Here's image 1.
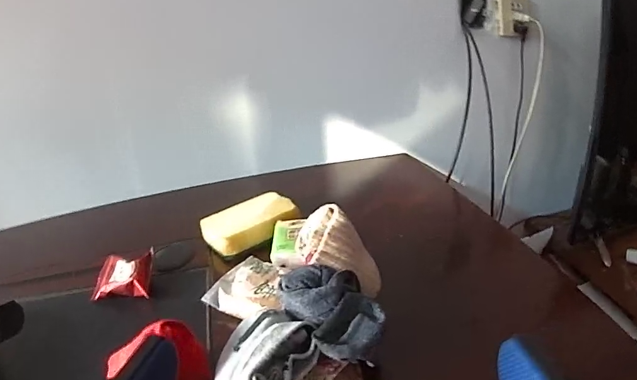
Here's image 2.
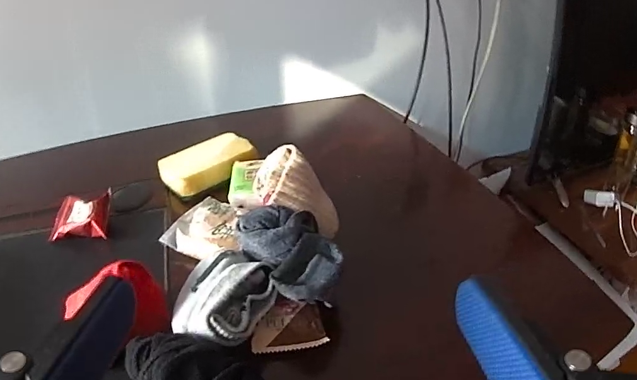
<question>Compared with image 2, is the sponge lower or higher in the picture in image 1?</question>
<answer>lower</answer>
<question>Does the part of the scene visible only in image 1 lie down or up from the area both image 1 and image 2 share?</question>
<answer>up</answer>
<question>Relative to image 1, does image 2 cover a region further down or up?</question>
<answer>down</answer>
